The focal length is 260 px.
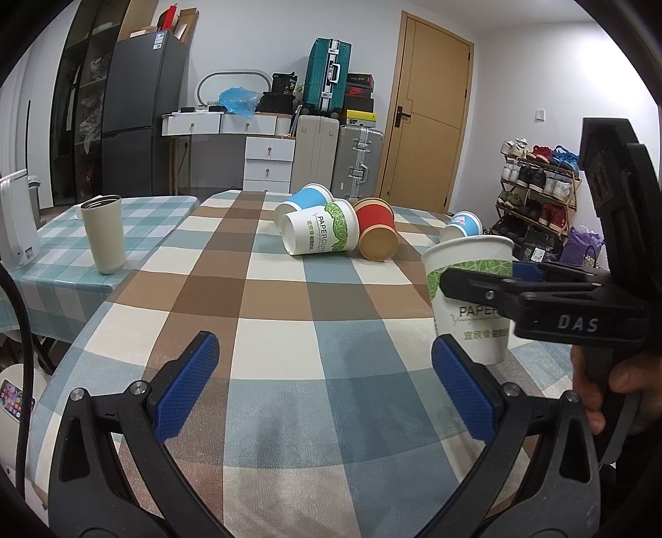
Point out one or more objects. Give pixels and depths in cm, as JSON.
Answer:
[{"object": "white-and-green paper cup", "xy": [470, 306], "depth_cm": 14.3}, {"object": "checked tablecloth", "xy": [281, 331], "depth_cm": 21.4}]

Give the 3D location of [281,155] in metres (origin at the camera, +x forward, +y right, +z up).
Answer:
(1.710, -0.313, 0.772)

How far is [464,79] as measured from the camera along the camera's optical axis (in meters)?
2.030

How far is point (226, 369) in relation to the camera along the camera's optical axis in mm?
167

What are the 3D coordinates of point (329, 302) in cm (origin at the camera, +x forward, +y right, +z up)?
(26.0, 0.4, -4.1)

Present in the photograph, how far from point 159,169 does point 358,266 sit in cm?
208.0

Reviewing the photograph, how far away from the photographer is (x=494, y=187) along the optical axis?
198.9cm

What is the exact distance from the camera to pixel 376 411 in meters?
0.151

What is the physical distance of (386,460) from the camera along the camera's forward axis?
0.117 m

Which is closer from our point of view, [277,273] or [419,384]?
[419,384]

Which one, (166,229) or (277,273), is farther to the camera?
(166,229)

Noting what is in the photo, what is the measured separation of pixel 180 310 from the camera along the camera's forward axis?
0.215 metres

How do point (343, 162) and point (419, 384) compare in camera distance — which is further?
point (343, 162)

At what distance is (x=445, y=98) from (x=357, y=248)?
9.150 feet

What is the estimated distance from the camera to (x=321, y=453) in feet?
0.392

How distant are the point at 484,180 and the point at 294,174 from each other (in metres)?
1.895

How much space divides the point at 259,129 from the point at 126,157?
112.6cm

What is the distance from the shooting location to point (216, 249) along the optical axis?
0.332 meters
